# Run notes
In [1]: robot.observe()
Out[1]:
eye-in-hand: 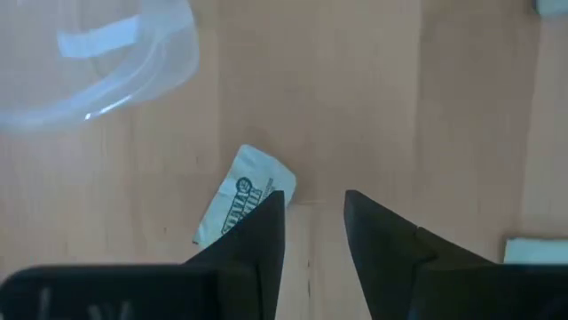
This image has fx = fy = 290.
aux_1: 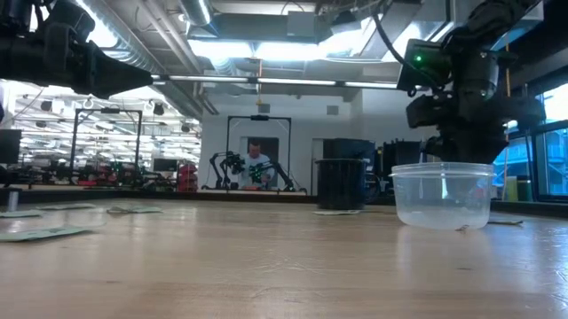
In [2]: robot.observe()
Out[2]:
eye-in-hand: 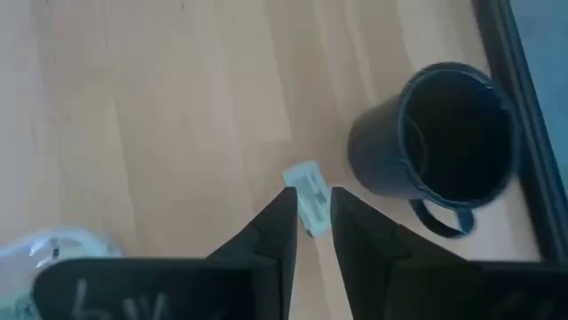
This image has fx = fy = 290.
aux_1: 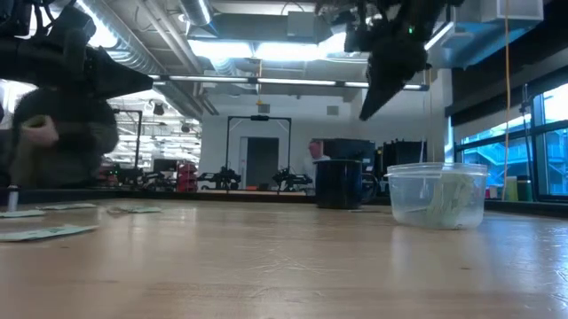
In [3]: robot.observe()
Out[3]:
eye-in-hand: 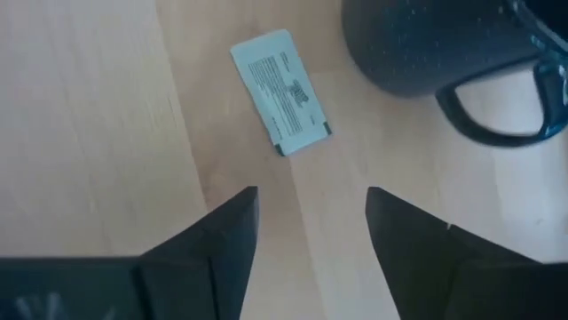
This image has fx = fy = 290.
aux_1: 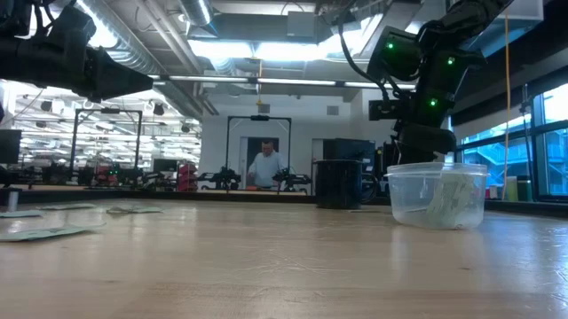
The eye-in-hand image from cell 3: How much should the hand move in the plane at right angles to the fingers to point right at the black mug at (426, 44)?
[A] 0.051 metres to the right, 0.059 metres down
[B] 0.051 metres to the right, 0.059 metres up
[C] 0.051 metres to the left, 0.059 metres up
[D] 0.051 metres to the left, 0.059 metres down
B

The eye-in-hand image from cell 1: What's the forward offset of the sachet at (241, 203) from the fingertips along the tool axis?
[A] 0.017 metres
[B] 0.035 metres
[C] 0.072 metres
B

